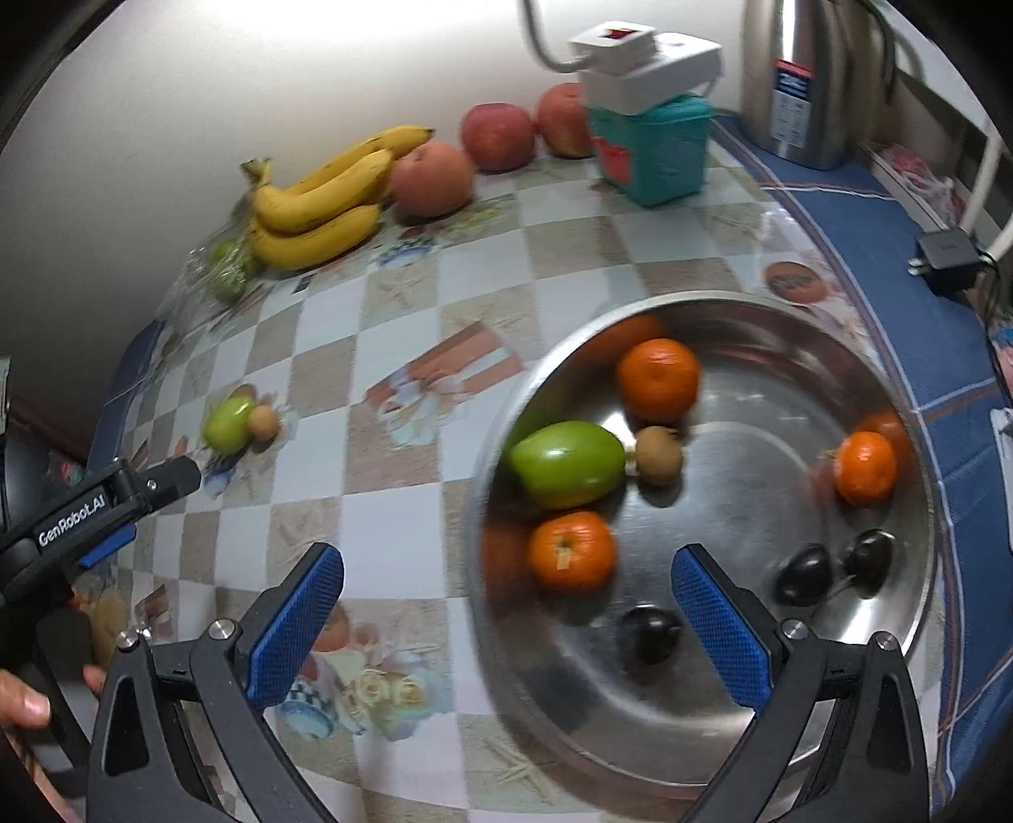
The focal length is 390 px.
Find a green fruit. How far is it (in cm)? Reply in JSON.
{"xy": [568, 464], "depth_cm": 15.6}
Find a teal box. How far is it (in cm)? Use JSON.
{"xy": [652, 156], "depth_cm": 20.6}
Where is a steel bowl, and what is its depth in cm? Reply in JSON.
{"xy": [786, 387], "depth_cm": 17.1}
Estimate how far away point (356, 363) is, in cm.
26.0
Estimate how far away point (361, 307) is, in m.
0.282
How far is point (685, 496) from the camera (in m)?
0.172
